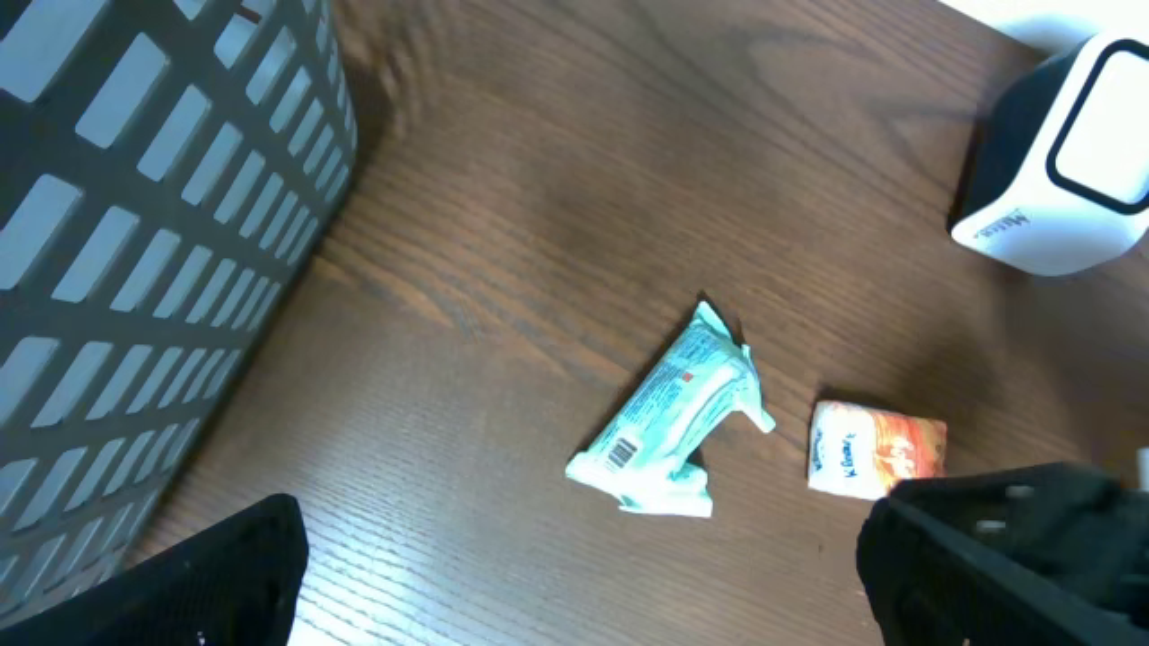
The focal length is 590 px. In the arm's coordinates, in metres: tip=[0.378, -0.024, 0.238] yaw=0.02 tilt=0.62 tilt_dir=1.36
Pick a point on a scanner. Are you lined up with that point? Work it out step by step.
Scanner: pixel (1060, 171)
Going straight down, the gripper lands at: (504, 442)
Offset right in the image: about 0.303 m
Offset up in the image: about 0.155 m
Image right, in the arm's axes = (cos(yaw), sin(yaw)) = (cos(0.02), sin(0.02)) = (1.000, 0.020)
Image up, in the arm's axes = (-sin(yaw), cos(yaw)) = (-0.020, 1.000)
Move = offset right * image right + offset up * image up = 0.303 * (1.000, 0.020) + 0.155 * (-0.020, 1.000) = (0.300, 0.161) m
Goal = tip + move = (0.378, -0.024) + (0.300, 0.161) = (0.678, 0.137) m
Distance to move = sqrt(0.300^2 + 0.161^2) = 0.340 m
Lined up (within 0.02 m)? 0.340 >= 0.02, so no
